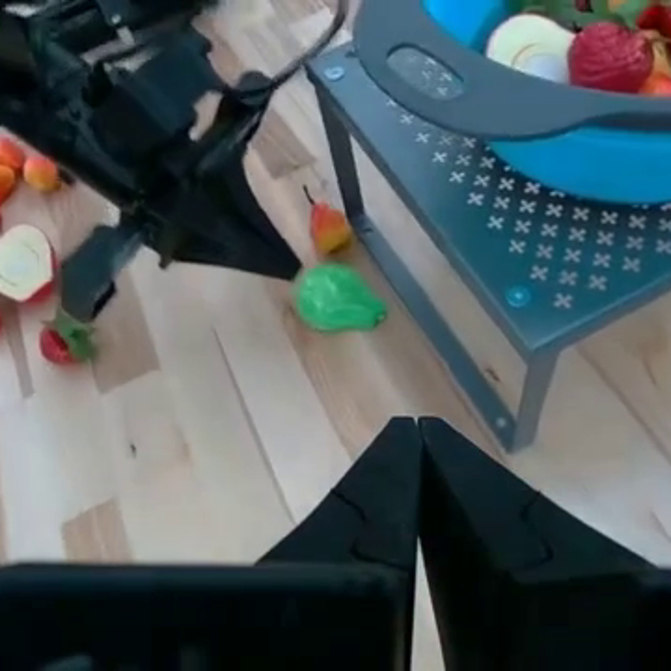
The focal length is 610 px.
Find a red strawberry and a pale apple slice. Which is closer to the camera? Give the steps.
Red strawberry: at (610, 54), depth ≈ 22.8 cm
Pale apple slice: at (17, 261), depth ≈ 45.0 cm
Compare the depths: 22.8 < 45.0
Closer to the camera: red strawberry
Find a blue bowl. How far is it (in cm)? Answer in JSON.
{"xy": [630, 164], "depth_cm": 21.1}
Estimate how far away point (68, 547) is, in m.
0.36
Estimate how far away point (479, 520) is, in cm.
6.8
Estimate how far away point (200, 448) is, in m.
0.38
